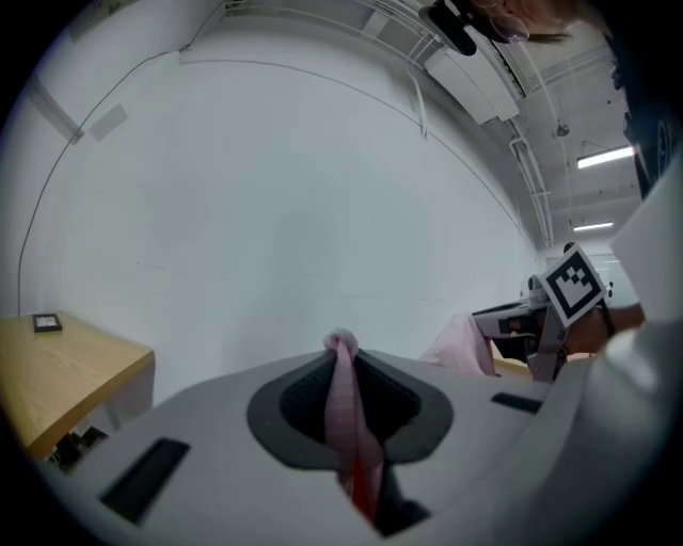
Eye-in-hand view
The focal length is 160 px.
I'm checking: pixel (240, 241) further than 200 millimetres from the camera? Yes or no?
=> Yes
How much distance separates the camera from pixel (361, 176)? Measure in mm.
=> 583 millimetres
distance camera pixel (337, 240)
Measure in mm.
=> 548 millimetres
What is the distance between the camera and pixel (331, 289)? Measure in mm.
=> 538 millimetres
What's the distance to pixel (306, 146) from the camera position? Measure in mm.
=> 496 millimetres
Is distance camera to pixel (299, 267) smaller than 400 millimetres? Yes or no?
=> No
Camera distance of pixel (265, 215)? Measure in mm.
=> 453 millimetres
